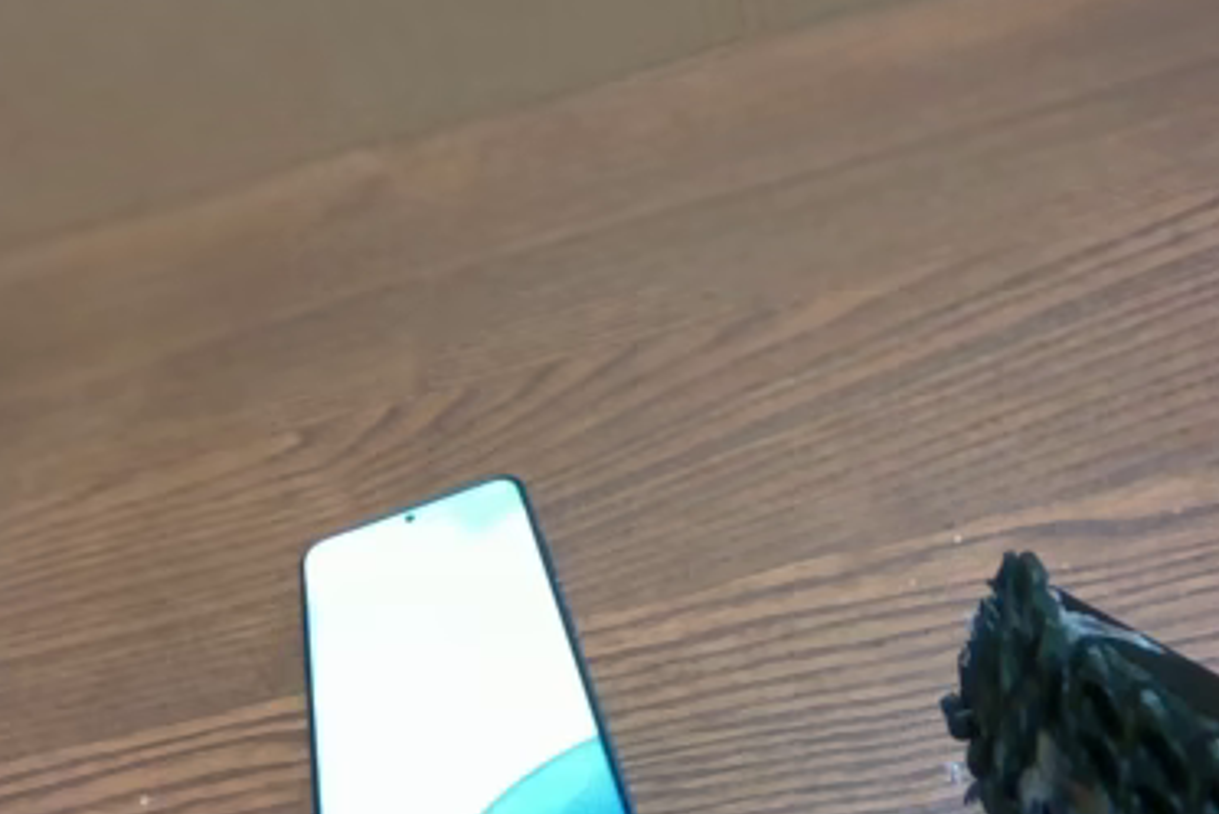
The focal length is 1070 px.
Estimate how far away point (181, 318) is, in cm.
51.2
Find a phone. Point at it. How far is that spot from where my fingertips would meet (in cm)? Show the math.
Where the fingertips would meet: pixel (472, 629), depth: about 9.5 cm
Phone: pixel (462, 743), depth: about 26.6 cm
Forward = object depth - fingertip depth = 26.6 - 9.5 = 17.1 cm
Right of the fingertips: about -0.4 cm
Down from the fingertips: about 9.0 cm
Distance = sqrt(forward^2 + right^2 + down^2) = sqrt(17.1^2 + (-0.4)^2 + 9.0^2) = 19.3 cm
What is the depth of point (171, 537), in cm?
37.8
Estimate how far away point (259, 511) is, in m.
0.38
